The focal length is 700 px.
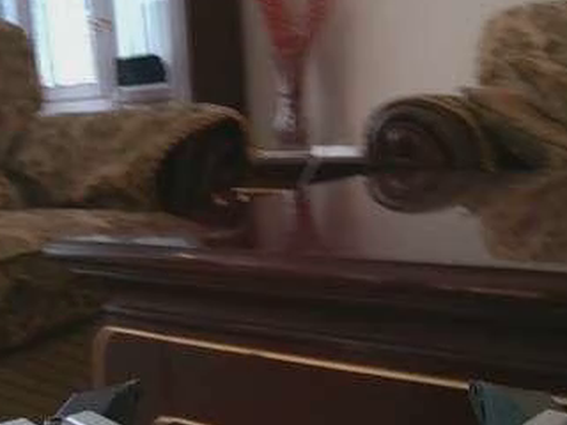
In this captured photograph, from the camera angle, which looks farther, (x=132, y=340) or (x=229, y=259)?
(x=132, y=340)

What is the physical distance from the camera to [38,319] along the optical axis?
1.142 m

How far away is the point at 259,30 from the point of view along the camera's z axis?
3071 millimetres

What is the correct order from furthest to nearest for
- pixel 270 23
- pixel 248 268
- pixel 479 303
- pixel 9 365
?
pixel 270 23
pixel 9 365
pixel 248 268
pixel 479 303

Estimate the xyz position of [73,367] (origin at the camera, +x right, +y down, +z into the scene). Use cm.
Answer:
(-39.2, 29.0, 127.9)

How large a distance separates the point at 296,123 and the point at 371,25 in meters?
0.485

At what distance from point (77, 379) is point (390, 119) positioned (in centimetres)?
102.6

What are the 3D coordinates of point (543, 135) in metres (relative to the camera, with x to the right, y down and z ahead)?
(0.642, -0.191, 1.728)

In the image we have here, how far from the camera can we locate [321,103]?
2.947m

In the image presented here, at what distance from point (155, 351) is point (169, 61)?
7.545ft

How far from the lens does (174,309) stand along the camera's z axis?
2.285ft

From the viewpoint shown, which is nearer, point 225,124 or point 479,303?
point 479,303

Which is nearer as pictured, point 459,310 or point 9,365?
point 459,310

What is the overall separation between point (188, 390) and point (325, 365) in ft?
0.564

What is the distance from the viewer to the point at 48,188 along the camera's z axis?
1.683m

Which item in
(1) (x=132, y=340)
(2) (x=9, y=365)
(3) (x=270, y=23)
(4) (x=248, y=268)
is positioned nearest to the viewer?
(4) (x=248, y=268)

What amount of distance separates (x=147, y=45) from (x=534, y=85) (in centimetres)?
174.6

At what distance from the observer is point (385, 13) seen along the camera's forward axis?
2.748 m

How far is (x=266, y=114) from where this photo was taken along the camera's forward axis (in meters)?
3.118

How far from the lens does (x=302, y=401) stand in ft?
2.086

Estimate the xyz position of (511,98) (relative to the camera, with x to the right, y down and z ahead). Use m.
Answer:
(0.584, -0.294, 1.796)

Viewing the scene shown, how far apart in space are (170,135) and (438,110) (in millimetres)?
705

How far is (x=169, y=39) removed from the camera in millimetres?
2842
